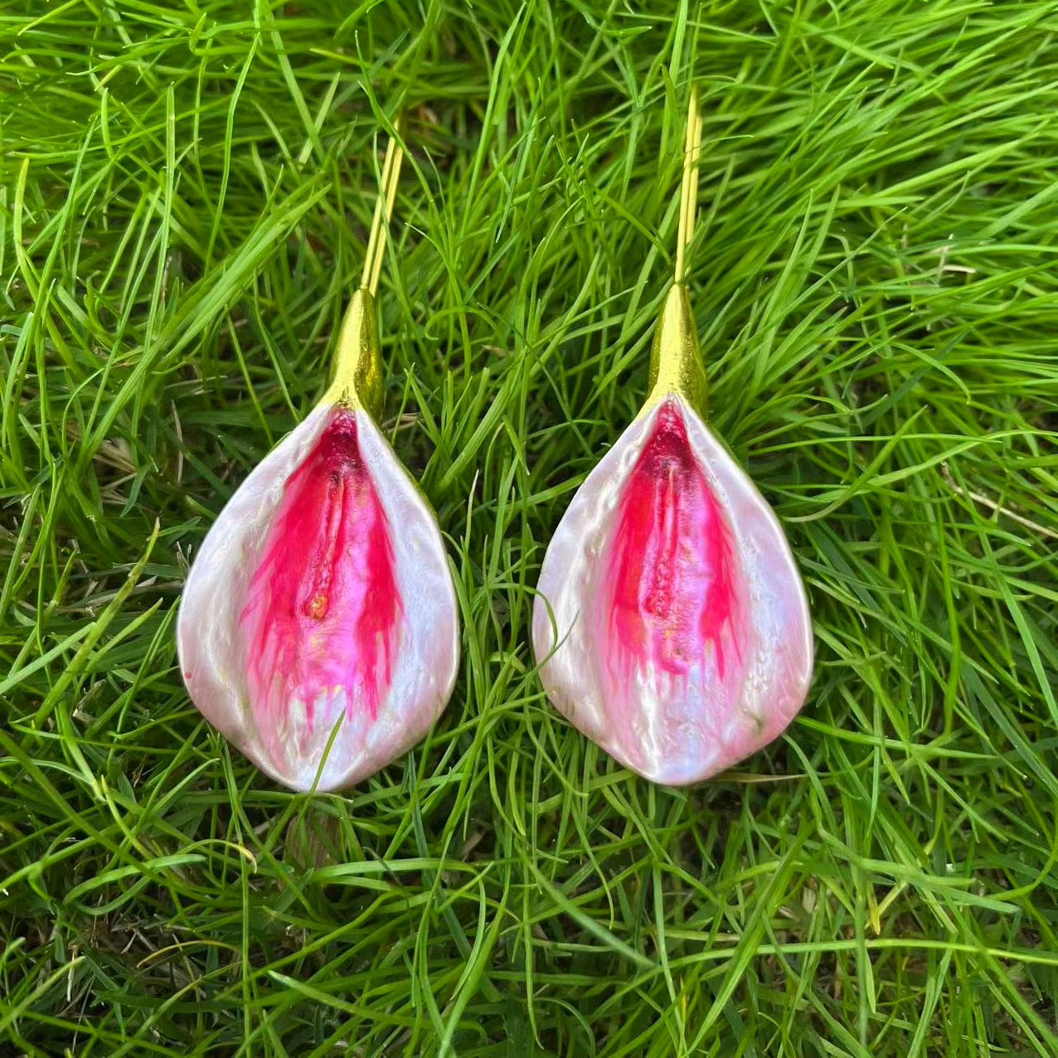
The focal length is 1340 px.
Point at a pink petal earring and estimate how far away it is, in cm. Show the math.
Pixel: (675, 577)
Edges: (675, 783), (691, 95)
Apparent size = √((691 - 675)² + (783 - 95)²) = 688 px
Real size ≈ 5.9 cm
Distance = focal length × real size / apparent size = 1340 × 5.9 / 688 = 11.5 cm
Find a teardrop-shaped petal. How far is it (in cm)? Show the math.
Pixel: (322, 608)
Edges: (307, 788), (336, 405)
Apparent size = √((336 - 307)² + (788 - 405)²) = 384 px
Real size ≈ 3.3 cm
Distance = focal length × real size / apparent size = 1340 × 3.3 / 384 = 11.5 cm
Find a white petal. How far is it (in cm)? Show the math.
Pixel: (227, 602)
Edges: (310, 414), (332, 786)
Apparent size = √((332 - 310)² + (786 - 414)²) = 373 px
Real size ≈ 3.2 cm
Distance = focal length × real size / apparent size = 1340 × 3.2 / 373 = 11.5 cm
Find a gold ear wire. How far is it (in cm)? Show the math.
Pixel: (678, 305)
Edges: (675, 390), (694, 85)
Apparent size = √((694 - 675)² + (390 - 85)²) = 306 px
Real size ≈ 2.6 cm
Distance = focal length × real size / apparent size = 1340 × 2.6 / 306 = 11.4 cm
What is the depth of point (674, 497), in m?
0.12
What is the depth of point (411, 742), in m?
0.11
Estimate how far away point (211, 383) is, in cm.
12.4
